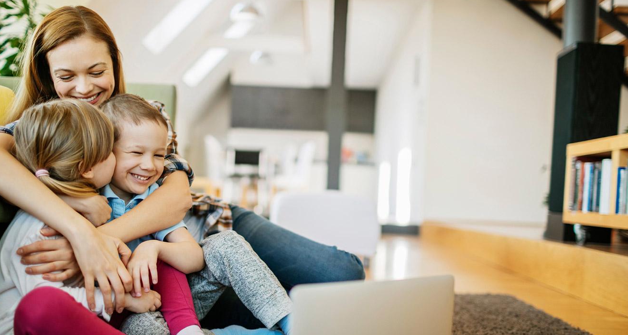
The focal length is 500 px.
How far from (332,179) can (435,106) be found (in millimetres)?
1369

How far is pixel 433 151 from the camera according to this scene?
15.8ft

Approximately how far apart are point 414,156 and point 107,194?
14.6 feet

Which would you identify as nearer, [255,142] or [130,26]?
[130,26]

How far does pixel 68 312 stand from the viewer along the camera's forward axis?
0.72 meters

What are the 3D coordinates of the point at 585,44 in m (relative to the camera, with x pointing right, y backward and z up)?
(1.31, -2.39, 0.59)

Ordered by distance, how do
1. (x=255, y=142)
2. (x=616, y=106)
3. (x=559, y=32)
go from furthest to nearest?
1. (x=255, y=142)
2. (x=559, y=32)
3. (x=616, y=106)

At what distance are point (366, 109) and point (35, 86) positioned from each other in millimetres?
8393

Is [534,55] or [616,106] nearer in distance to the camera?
[616,106]

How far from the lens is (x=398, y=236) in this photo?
4.88 meters

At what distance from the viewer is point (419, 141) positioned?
16.5 feet

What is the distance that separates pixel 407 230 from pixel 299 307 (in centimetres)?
453

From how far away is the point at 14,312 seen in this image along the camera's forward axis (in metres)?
0.76

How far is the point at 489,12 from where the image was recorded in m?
4.88

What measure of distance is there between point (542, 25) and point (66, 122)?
495cm

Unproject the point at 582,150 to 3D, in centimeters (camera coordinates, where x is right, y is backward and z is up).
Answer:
(115, -213, 7)

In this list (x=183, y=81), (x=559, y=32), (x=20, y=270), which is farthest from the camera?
(x=183, y=81)

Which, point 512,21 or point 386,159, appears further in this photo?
point 386,159

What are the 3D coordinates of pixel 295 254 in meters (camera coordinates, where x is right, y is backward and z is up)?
(-0.04, -1.21, -0.21)

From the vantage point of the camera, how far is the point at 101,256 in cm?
84

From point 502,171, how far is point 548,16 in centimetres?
152

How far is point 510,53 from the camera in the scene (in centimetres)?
484

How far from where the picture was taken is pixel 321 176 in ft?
27.7
